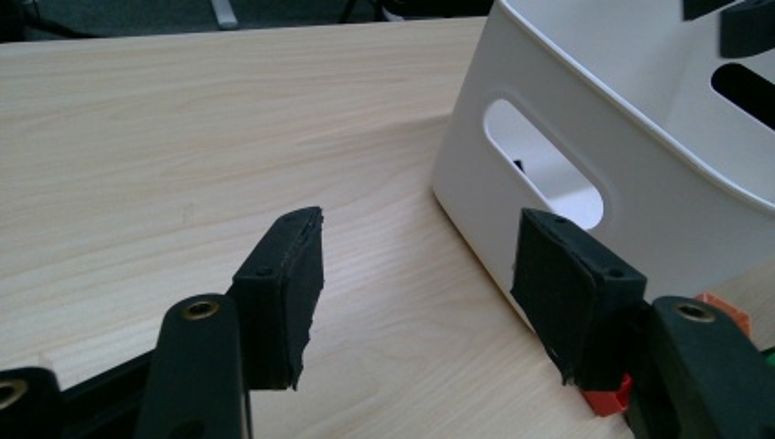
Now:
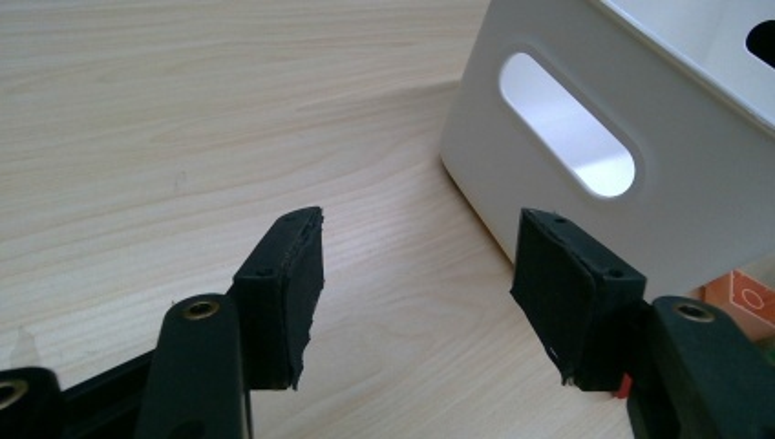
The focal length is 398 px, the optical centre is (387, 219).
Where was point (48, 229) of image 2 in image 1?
[65, 260]
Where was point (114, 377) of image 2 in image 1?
on the gripper
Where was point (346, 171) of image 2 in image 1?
[343, 202]
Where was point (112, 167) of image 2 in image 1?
[125, 200]
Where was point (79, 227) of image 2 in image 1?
[94, 258]
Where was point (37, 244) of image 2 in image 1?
[55, 274]
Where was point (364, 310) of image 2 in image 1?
[361, 334]
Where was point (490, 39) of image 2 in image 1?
[475, 85]
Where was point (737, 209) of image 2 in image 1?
[690, 242]
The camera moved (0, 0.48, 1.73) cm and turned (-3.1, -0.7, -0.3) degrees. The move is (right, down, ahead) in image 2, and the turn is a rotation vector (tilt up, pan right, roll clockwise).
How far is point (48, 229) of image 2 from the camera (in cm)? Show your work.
Match in image 1: (65, 260)
Lens distortion: small
Without the rotation = (65, 260) rotated by (3.1, 0.7, 0.3) degrees = (74, 236)
Parallax in x = 74 - 48 = 26 px
Pixels from centre = 74 - 387 = -313 px
Depth = (focal length × move right - pixels from centre × move ahead) / parallax = (398 × 0 - (-313) × 1.73) / 26 = (0 - (-541.49)) / 26 = 541.49 / 26 = 20.8 cm
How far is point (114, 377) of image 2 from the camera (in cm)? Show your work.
Match in image 1: it moves with the camera, so can't triangulate
Depth by eye ≈ 6.3 cm
